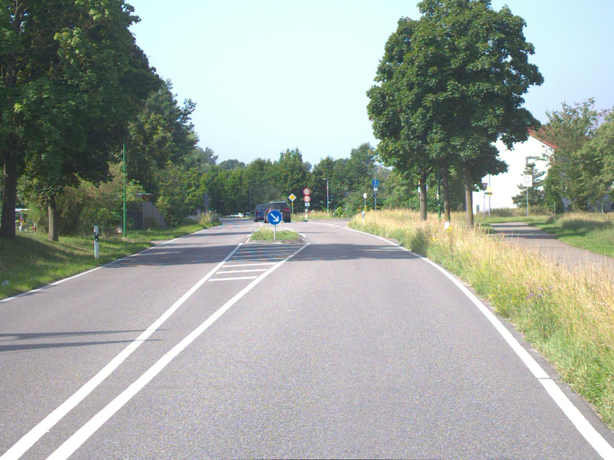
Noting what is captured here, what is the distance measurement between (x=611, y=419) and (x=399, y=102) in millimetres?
44412

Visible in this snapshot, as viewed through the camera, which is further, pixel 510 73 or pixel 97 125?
pixel 510 73

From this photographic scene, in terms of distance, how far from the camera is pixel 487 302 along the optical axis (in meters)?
20.7

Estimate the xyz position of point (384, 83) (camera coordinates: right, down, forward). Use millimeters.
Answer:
(3157, -5955, 53685)

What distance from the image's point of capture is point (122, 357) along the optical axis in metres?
13.1

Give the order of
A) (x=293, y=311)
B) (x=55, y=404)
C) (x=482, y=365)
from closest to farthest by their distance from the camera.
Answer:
(x=55, y=404) < (x=482, y=365) < (x=293, y=311)

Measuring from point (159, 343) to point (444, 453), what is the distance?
22.6ft

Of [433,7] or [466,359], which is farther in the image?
[433,7]

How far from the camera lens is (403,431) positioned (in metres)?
8.88

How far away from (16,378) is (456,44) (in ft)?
133

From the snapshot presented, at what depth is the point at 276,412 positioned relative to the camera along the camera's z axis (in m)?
9.66

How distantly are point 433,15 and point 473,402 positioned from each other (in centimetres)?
4578

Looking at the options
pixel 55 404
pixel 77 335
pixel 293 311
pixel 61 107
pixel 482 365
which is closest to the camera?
pixel 55 404

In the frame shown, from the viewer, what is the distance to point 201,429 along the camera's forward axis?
887 cm

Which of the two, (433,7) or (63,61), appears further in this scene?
(433,7)

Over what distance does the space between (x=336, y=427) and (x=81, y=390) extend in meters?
2.66

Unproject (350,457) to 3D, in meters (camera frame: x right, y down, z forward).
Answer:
(0.26, 1.37, 7.93)

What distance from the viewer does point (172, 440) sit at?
844 centimetres

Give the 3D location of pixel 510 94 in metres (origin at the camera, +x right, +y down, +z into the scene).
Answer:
(8.12, -5.35, 52.27)

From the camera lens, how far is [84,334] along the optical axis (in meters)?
15.8

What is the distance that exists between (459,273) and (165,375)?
59.2 ft

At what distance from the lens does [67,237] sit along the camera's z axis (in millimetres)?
44926

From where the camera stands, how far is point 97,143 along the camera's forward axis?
37.6 meters
